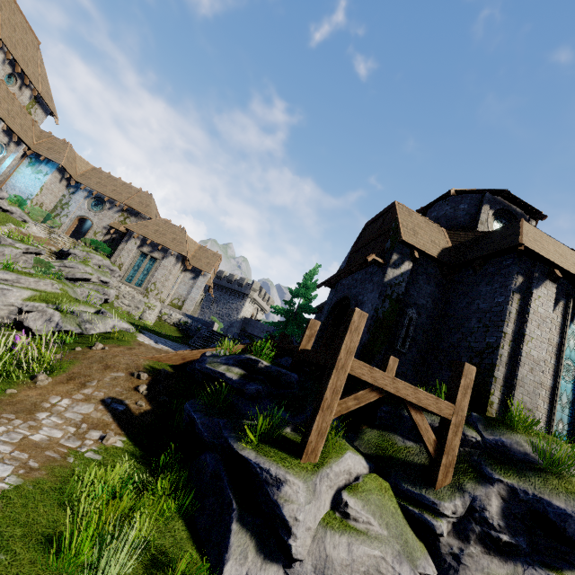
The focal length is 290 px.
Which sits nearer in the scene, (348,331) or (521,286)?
(348,331)

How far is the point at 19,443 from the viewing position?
5.49 meters

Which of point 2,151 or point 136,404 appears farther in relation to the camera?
point 2,151

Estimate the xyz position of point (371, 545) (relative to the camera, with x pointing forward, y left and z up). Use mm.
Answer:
(4816, -1407, -4327)

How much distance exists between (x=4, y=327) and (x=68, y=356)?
487 cm

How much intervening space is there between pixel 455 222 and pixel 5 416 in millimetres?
18845

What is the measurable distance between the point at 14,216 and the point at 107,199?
9.09 metres

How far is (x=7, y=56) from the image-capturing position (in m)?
25.7

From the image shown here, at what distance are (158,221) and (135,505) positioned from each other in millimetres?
31422

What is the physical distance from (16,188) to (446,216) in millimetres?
37732

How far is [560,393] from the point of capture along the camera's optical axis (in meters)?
9.61

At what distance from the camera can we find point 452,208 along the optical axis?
16.1 meters

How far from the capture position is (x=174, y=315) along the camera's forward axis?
30141 millimetres

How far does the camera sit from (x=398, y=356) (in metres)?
11.5

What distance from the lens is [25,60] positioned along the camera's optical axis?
2803 cm

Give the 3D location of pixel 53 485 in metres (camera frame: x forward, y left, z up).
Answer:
(4.80, 3.90, -3.31)

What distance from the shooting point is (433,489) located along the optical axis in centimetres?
605

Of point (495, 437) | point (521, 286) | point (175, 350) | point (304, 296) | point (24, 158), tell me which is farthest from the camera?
point (24, 158)

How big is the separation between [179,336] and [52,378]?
63.3ft

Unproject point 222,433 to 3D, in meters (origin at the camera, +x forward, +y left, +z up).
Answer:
(6.25, 1.42, -3.18)

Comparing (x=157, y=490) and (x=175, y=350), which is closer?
(x=157, y=490)

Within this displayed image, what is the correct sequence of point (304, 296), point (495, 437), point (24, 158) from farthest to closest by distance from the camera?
point (24, 158)
point (304, 296)
point (495, 437)

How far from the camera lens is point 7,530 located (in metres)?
3.69
